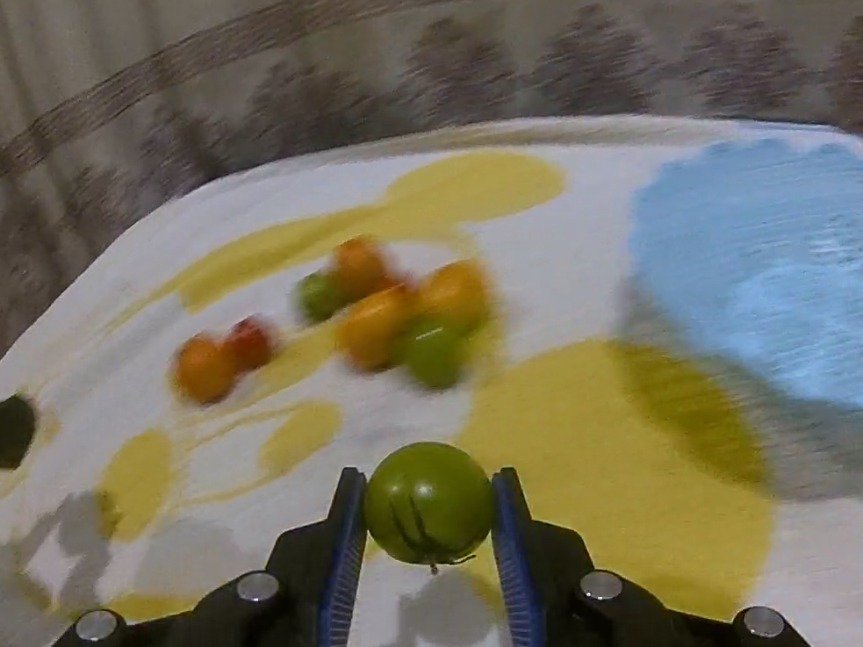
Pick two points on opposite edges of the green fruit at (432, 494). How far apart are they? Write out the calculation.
Real size ~ 2.7 cm
Edges: (416, 563), (444, 444)
Size in pixels = sqrt((444 - 416)**2 + (563 - 444)**2) = 122 px
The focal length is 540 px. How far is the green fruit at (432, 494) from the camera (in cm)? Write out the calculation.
Depth = focal length * real size / size in pixels = 540 * 2.7 / 122 = 12.0 cm
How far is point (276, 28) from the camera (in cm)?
50.8
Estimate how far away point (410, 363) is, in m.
0.257
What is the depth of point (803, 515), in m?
0.156
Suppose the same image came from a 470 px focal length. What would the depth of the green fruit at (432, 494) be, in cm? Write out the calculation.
Depth = focal length * real size / size in pixels = 470 * 2.7 / 122 = 10.4 cm
